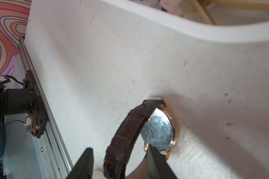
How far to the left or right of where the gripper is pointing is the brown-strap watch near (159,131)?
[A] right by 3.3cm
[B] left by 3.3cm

[A]

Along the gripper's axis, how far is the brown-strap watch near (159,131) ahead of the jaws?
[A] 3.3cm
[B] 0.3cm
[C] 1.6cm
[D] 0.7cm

[A]

